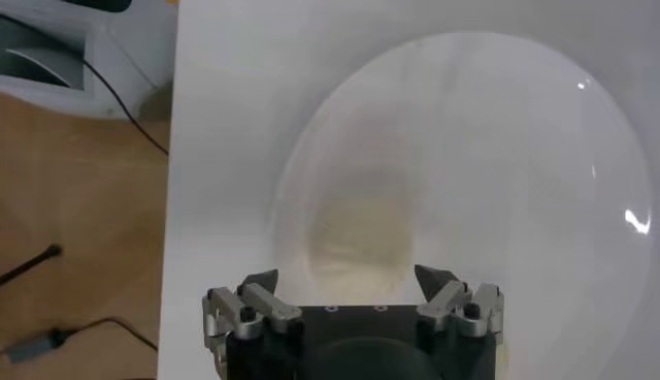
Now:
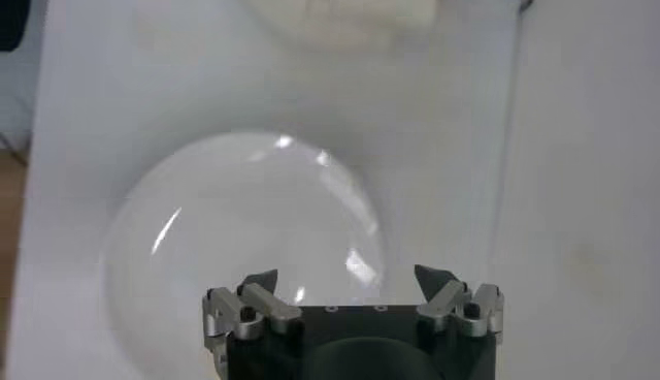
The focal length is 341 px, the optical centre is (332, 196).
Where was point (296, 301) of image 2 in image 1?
[514, 290]
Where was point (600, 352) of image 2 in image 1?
out of view
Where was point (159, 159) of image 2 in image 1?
[333, 84]
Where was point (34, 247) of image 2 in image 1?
[183, 206]
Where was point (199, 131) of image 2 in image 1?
[386, 42]
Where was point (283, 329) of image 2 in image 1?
on the gripper
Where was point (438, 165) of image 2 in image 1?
out of view
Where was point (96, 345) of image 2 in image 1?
hidden
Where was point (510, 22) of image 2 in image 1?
out of view
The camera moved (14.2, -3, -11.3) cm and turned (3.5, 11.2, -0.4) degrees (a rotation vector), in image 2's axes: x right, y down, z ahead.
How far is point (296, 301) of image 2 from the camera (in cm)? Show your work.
In image 1: (514, 290)
Lens distortion: small
Without the rotation = (514, 290) rotated by (-3.5, -11.2, 0.4) degrees = (437, 305)
Disparity in x = 437 − 296 = 141 px
Pixels from centre = 437 − 332 = 105 px
Depth = (focal length × move right − pixels from centre × move ahead) ÷ disparity = (341 × 14.2 − 105 × (-11.3)) ÷ 141 = (4842.2 − (-1186.5)) ÷ 141 = 6028.7 ÷ 141 = 42.8 cm
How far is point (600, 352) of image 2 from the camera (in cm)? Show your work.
In image 1: out of view, so can't triangulate
Depth by eye ≈ 36.7 cm
